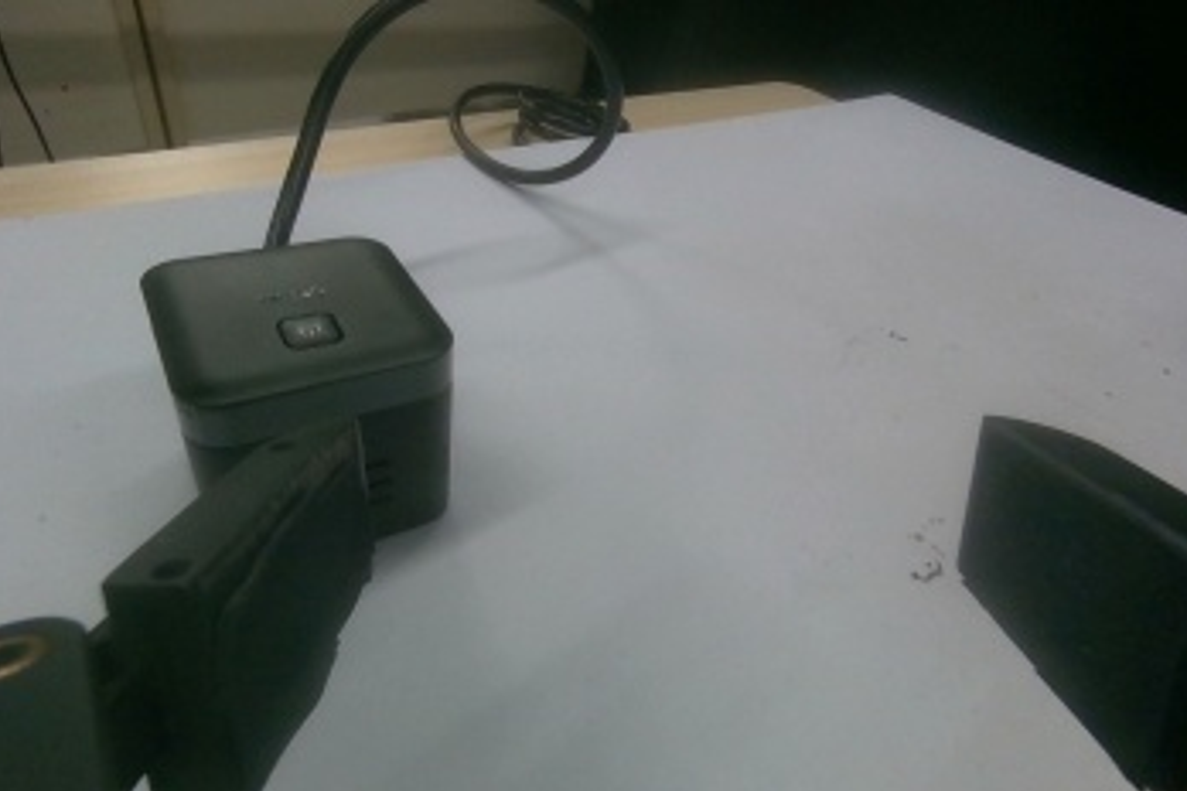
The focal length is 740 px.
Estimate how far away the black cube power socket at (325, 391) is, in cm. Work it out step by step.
True size ≈ 5.6 cm
Opposite edges: (177, 410), (448, 376)
Size in pixels = √((448 − 177)² + (410 − 376)²) = 273 px
Distance = focal length × true size / size in pixels = 740 × 5.6 / 273 = 15.2 cm
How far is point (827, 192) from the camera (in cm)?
42.4
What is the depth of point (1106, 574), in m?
0.07
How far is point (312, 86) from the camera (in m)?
1.38
